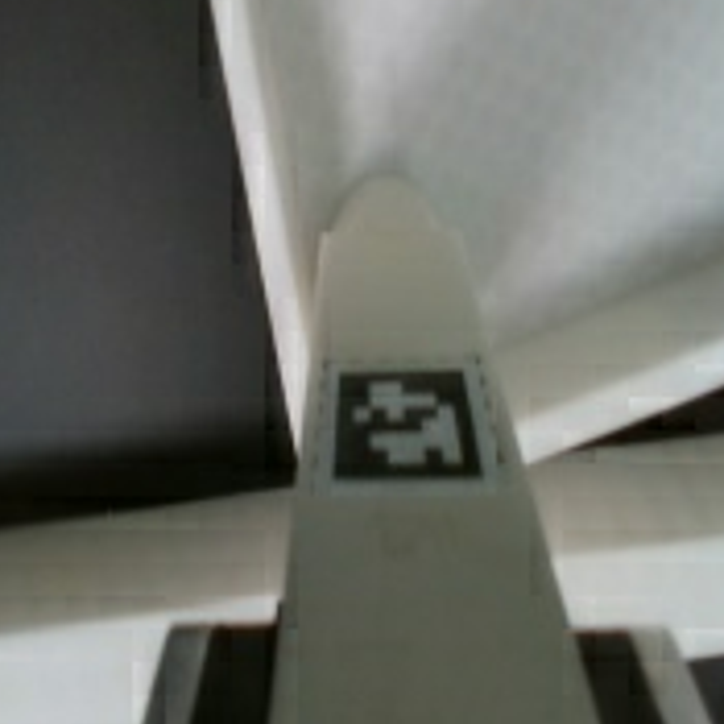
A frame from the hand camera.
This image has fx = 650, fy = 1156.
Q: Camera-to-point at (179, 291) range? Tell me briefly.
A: The depth is 6.9 in.
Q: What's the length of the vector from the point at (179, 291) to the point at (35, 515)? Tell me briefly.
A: It comes to 2.3 in.
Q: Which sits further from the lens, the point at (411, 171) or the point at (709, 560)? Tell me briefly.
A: The point at (411, 171) is further away.
